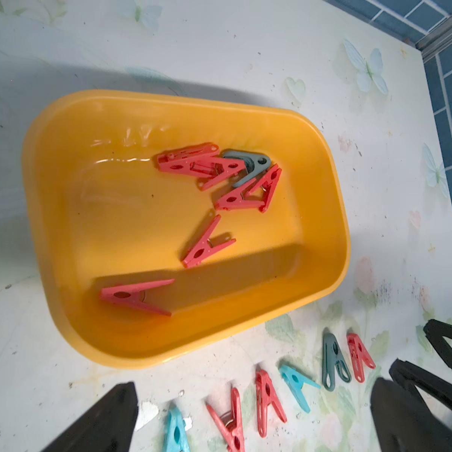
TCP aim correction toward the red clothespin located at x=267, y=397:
1 centimetre to the right and 15 centimetres down
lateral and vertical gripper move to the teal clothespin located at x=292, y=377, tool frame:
4 centimetres to the right and 16 centimetres down
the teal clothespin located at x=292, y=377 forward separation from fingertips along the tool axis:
12 centimetres
